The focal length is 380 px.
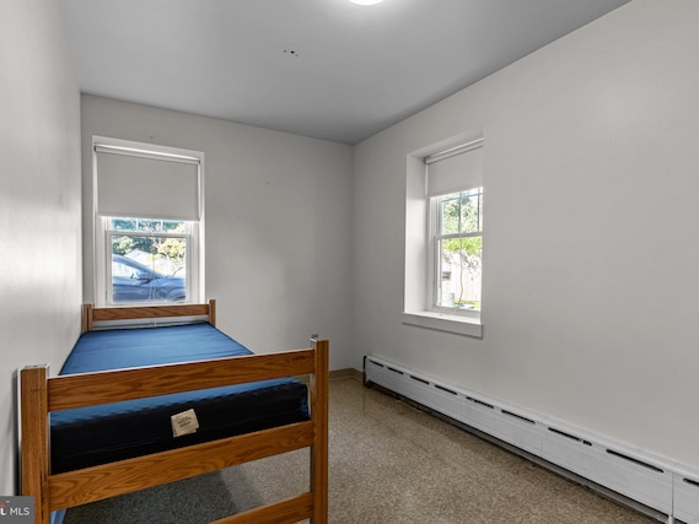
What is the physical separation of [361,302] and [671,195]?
2.73 m

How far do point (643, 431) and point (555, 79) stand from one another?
6.44ft

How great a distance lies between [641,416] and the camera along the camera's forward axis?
6.17ft

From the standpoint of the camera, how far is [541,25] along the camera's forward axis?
2.10 meters

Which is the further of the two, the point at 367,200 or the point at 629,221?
the point at 367,200

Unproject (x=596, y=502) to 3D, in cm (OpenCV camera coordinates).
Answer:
(125, 122, 194)

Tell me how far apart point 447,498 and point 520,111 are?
233 centimetres

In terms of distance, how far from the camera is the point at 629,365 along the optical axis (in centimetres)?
193

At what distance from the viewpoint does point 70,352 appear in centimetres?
227

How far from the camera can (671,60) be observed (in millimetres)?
1790

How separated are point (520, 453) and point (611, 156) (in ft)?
6.00

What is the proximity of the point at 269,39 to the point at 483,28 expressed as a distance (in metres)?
1.22

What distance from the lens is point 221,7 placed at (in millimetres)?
1935

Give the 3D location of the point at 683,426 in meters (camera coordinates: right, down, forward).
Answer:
(1.52, 0.75, 1.75)

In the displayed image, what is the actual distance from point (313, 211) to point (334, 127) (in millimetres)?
864

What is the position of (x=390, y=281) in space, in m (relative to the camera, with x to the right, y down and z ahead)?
(0.38, 0.19, 3.60)

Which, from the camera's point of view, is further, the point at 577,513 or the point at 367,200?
the point at 367,200

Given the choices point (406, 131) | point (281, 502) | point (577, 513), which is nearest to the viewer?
point (281, 502)

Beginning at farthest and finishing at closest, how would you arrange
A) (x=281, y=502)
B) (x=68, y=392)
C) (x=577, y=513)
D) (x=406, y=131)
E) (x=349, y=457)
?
(x=406, y=131), (x=349, y=457), (x=577, y=513), (x=281, y=502), (x=68, y=392)

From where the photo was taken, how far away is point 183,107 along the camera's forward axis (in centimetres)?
314

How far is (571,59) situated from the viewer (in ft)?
7.13

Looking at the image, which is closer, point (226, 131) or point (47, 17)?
point (47, 17)

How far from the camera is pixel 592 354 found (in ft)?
6.80
